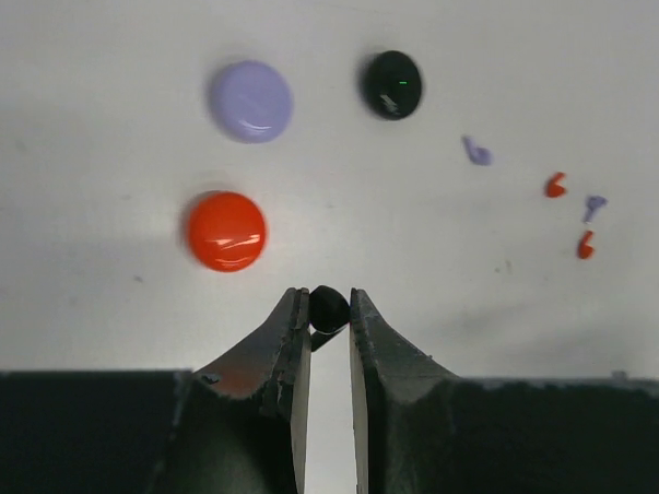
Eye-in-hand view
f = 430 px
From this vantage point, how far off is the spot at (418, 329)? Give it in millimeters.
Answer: 354
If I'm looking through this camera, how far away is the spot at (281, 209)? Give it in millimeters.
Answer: 289
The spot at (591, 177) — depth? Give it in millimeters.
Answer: 457
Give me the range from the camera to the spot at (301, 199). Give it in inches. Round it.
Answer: 12
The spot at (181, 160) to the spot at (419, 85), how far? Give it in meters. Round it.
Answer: 0.18
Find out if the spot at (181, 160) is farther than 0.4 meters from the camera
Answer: No
